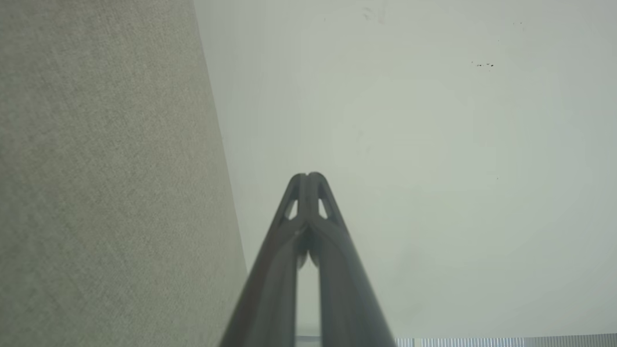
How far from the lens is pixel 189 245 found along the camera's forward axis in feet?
1.01

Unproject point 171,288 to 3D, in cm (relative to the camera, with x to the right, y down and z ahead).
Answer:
(-13.0, 10.9, 27.3)

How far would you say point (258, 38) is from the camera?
0.55m

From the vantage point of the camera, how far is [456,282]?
2.991 feet

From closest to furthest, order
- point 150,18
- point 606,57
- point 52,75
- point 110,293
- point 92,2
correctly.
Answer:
point 52,75, point 92,2, point 110,293, point 150,18, point 606,57

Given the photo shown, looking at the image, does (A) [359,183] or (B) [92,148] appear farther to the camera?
(A) [359,183]

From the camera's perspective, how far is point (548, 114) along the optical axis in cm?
62.3

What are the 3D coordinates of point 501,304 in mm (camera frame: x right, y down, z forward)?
(641, 439, 924)

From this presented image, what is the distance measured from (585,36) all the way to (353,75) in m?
0.48

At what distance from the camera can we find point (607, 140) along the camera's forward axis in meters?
0.66

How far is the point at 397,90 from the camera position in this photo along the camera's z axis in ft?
1.98

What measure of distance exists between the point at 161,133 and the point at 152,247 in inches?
3.83

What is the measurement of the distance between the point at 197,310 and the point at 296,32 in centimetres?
49.0

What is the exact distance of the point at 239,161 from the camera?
722 mm

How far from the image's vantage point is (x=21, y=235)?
0.14 metres

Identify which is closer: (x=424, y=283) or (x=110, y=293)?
(x=110, y=293)

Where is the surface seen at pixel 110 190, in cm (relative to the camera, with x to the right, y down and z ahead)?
(-13.3, 1.2, 19.2)

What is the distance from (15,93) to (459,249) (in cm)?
101.5

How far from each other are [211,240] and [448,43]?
0.56m

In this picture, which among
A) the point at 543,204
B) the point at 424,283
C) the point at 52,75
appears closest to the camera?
the point at 52,75

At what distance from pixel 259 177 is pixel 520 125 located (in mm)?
650

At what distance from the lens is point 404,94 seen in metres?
0.61

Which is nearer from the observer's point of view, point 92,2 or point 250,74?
point 92,2
